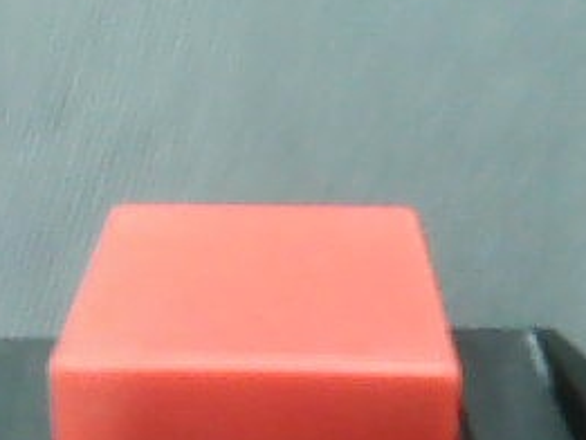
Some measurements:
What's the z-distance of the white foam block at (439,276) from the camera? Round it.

I can't tell, because I don't see any white foam block.

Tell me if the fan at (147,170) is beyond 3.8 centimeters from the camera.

I can't find the fan in this picture.

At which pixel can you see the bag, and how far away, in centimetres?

No bag in view, so I can't say.

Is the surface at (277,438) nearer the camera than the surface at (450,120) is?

yes

